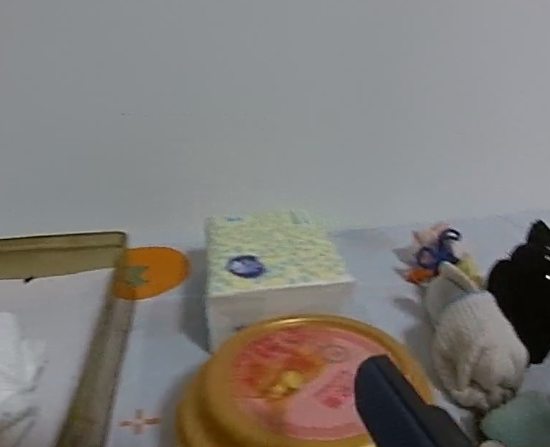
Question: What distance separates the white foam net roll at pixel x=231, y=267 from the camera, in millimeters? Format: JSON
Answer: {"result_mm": null}

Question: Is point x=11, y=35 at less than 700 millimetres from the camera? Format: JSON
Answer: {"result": true}

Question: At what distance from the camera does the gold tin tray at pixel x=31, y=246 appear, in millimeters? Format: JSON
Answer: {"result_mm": 334}

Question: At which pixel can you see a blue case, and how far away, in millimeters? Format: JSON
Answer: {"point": null, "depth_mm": null}

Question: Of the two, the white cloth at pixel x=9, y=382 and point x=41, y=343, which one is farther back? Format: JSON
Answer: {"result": "point x=41, y=343"}

